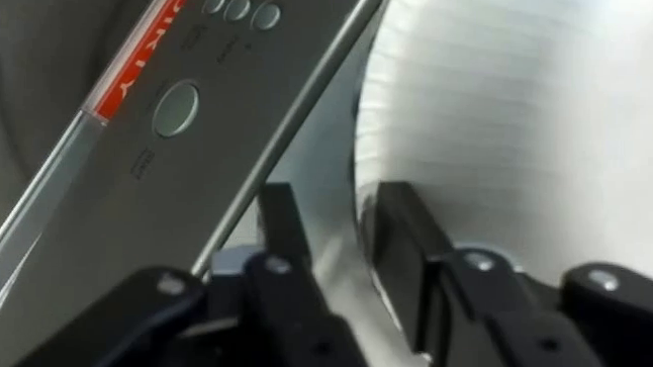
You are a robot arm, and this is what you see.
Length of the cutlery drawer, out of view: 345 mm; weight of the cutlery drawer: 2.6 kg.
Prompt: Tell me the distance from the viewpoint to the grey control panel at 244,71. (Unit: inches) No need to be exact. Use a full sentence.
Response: The grey control panel at 244,71 has a depth from the camera of 9 inches.

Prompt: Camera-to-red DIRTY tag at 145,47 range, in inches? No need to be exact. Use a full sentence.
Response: The red DIRTY tag at 145,47 has a depth from the camera of 12 inches.

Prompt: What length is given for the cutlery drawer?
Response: The cutlery drawer's length is given as 345 mm.

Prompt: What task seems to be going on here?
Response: Handling a plate, possibly at a dishwasher

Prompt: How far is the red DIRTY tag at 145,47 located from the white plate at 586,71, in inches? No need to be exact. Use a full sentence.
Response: The Euclidean distance from the red DIRTY tag at 145,47 to the white plate at 586,71 measures 8 inches.

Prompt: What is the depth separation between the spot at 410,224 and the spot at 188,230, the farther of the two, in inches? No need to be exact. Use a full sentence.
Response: The depth offset of the spot at 188,230 relative to the spot at 410,224 is 3 inches.

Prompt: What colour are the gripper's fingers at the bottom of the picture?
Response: Black

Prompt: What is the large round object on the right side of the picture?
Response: It looks like a white plate with a ridged rim.

